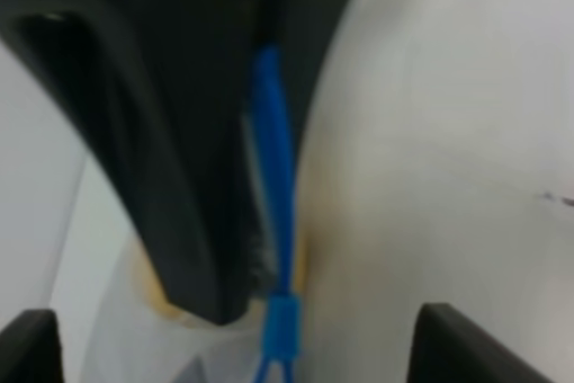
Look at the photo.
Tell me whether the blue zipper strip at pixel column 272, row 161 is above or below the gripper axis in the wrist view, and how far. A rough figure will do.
Up: 3 cm
